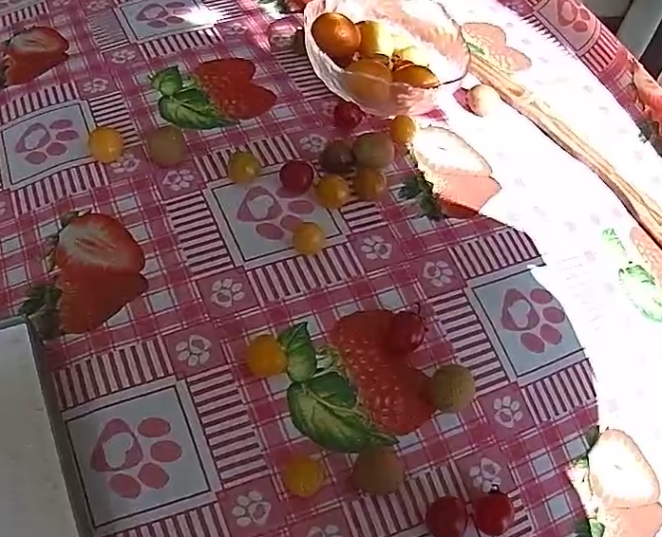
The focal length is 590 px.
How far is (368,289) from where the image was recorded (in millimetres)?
347

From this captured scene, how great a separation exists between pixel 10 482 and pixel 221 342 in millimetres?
138

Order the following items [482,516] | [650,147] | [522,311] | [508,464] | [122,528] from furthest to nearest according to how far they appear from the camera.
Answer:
[650,147] > [522,311] > [508,464] > [482,516] > [122,528]

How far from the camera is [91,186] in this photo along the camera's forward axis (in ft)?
1.187

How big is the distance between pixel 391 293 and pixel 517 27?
13.57 inches

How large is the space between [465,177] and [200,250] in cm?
19.2

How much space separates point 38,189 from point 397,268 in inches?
9.40

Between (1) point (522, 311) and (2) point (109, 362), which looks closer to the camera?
(2) point (109, 362)

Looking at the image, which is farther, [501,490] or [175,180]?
[175,180]

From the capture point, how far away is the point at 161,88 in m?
0.419

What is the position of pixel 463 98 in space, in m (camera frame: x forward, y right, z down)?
(0.455, 0.111, -0.139)

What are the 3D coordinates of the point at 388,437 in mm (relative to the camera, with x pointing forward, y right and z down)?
(301, 33, 88)

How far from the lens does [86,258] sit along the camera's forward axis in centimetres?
33.2

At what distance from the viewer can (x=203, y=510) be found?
267 millimetres

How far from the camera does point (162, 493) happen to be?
0.877 feet

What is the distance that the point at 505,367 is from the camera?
334mm

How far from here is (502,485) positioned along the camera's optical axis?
29.7cm

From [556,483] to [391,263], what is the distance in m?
0.161

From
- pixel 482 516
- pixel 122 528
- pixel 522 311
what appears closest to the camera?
pixel 122 528

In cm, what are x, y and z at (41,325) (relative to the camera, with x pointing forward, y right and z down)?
(30.7, -16.5, 2.9)

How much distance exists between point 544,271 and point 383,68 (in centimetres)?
17.6

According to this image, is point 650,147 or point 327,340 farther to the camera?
point 650,147

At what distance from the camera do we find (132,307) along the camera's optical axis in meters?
0.319
